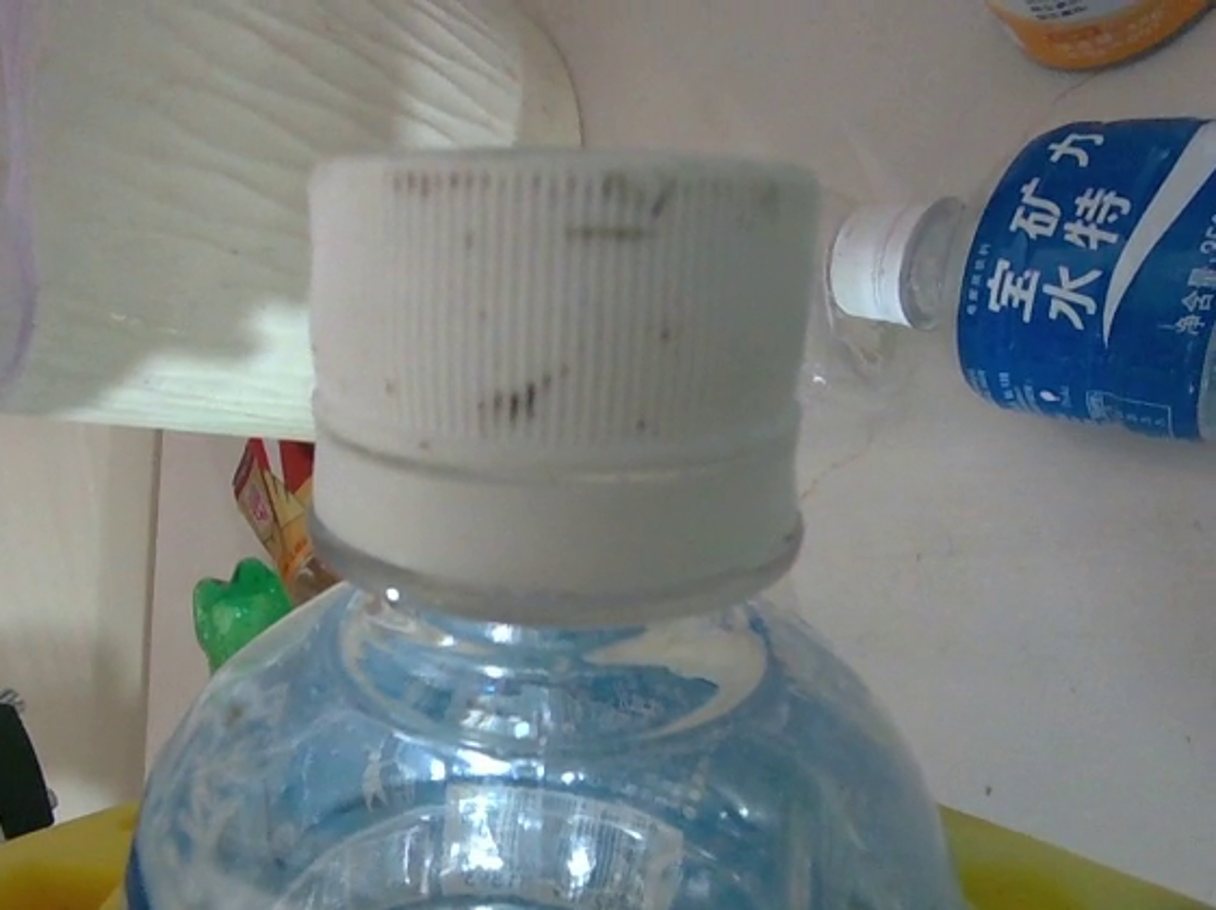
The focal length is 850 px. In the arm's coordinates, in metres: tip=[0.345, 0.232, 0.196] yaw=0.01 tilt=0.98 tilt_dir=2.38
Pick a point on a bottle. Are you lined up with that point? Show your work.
Bottle: at (1069, 282)
Where the gripper would land if lowered straight down: (1046, 729)
Error right in the picture ≈ 0.029 m
Error up in the picture ≈ 0.092 m
Picture right, in the arm's axes = (cos(yaw), sin(yaw)) = (cos(0.01), sin(0.01)) = (1.000, 0.010)
Picture up, in the arm's axes = (-sin(yaw), cos(yaw)) = (-0.010, 1.000)
Move = error right × picture right + error up × picture up = 0.029 × (1.000, 0.010) + 0.092 × (-0.010, 1.000) = (0.028, 0.092) m
Goal = tip + move = (0.345, 0.232) + (0.028, 0.092) = (0.373, 0.324) m
Length of the move = √(0.028² + 0.092²) = 0.096 m
Lined up (within 0.02 m)? 0.096 ≥ 0.02, so no
